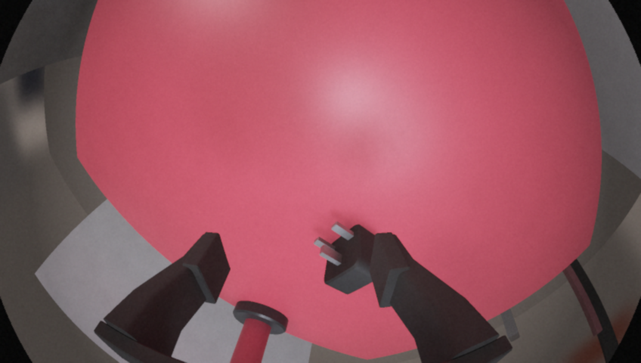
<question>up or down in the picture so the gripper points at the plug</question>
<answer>down</answer>
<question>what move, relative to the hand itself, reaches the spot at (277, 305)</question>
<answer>left by 4.8cm, then down by 19.3cm, then forward by 11.0cm</answer>
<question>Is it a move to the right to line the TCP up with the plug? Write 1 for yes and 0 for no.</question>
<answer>1</answer>
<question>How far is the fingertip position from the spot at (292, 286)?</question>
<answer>16.4cm</answer>
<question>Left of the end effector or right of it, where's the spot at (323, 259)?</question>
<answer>right</answer>
